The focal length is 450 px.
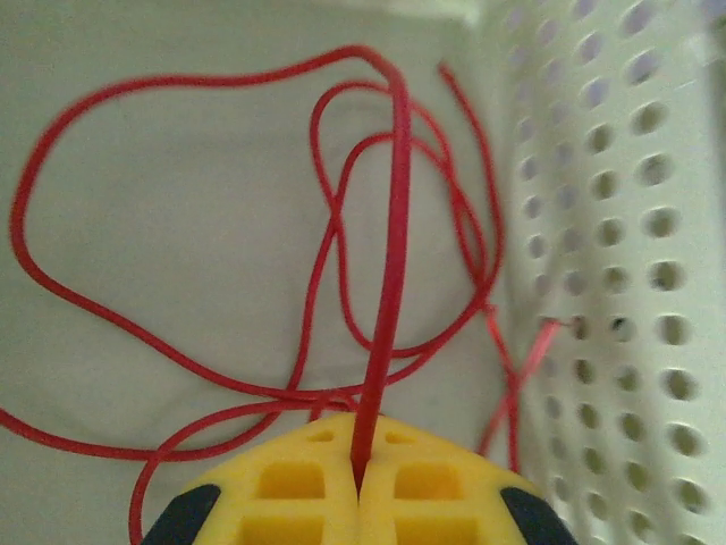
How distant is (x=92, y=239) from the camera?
138 mm

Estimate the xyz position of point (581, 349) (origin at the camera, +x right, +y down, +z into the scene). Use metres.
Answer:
(0.077, 0.025, 0.150)

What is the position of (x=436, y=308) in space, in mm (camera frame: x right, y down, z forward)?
(31, 12, 173)

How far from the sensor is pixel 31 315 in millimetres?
132

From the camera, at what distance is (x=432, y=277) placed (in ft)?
0.57

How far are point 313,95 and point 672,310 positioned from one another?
135 millimetres

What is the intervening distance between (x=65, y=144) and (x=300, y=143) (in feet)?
0.25

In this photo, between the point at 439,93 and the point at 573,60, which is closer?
the point at 573,60

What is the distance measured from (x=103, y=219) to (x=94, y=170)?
1.6 centimetres

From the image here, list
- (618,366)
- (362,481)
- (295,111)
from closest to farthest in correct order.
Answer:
(362,481) → (618,366) → (295,111)

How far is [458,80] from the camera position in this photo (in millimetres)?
185

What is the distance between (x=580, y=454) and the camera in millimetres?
153

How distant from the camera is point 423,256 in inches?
6.82

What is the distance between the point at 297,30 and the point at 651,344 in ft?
0.52

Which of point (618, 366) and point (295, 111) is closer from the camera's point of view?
point (618, 366)

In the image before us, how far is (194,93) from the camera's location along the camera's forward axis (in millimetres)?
152

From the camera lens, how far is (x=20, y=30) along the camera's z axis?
5.37 inches
